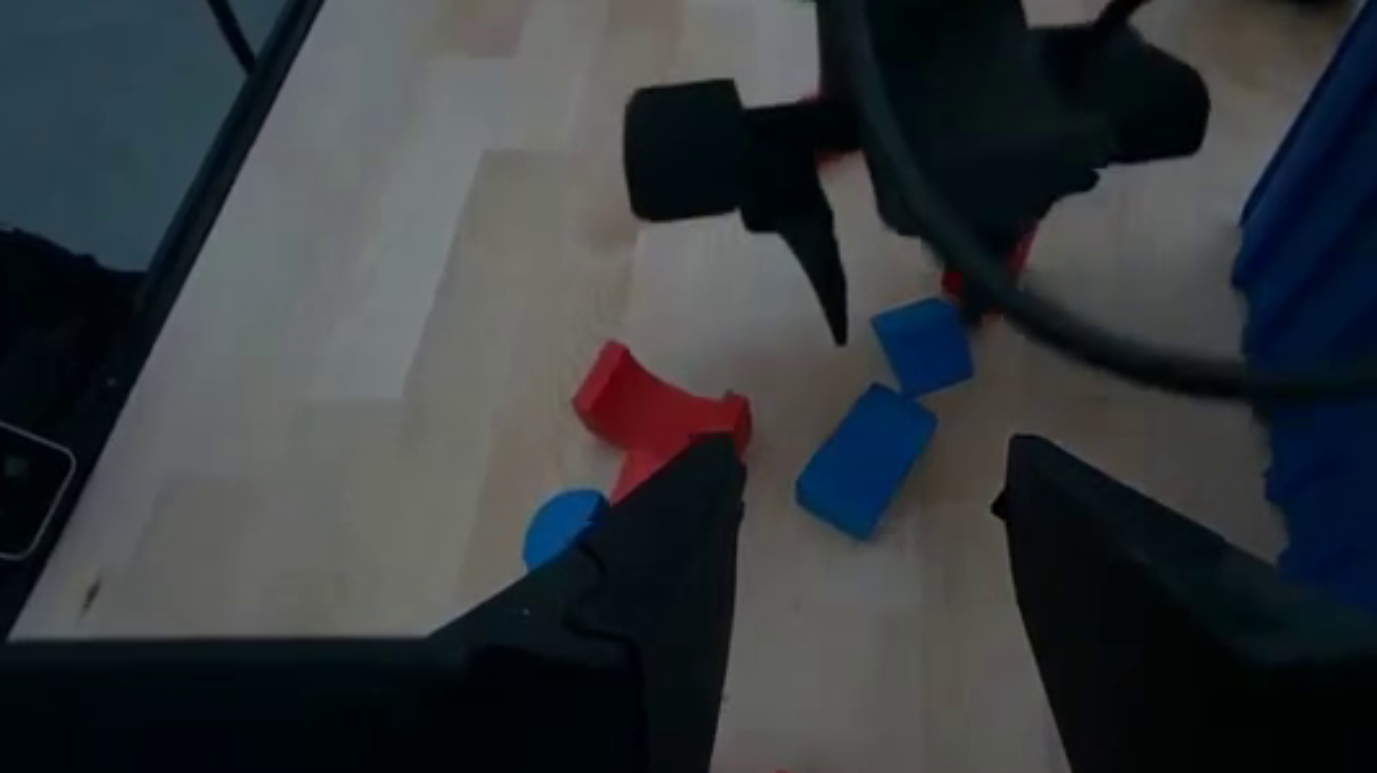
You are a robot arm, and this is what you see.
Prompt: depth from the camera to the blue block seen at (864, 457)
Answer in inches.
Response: 12.5 inches

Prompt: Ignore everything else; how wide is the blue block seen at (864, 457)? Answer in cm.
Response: 3.2 centimeters

